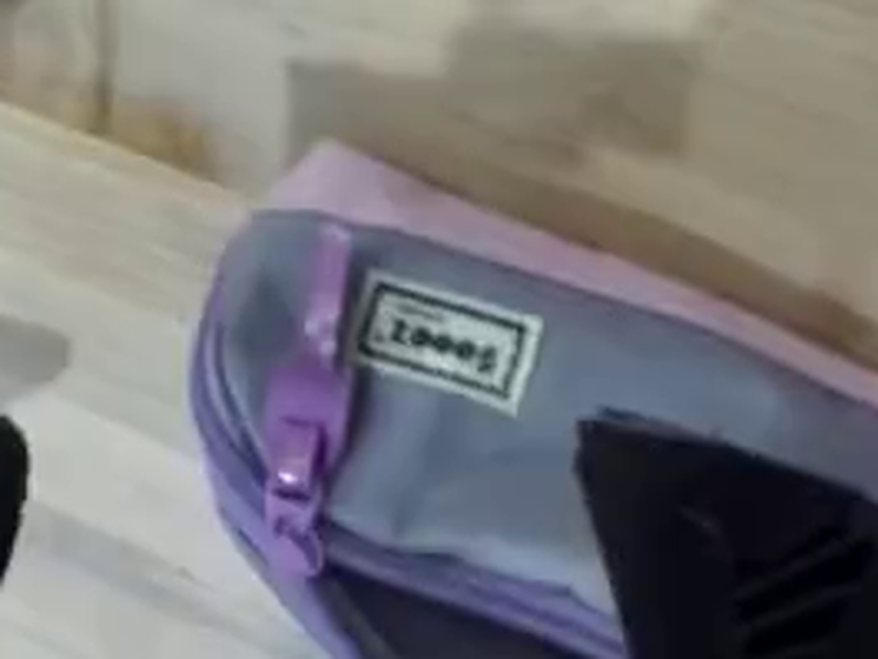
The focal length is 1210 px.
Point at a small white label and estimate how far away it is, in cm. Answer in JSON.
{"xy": [435, 336], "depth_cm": 25.9}
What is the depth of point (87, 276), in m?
0.36
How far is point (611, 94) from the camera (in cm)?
27.6
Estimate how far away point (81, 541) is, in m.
0.41
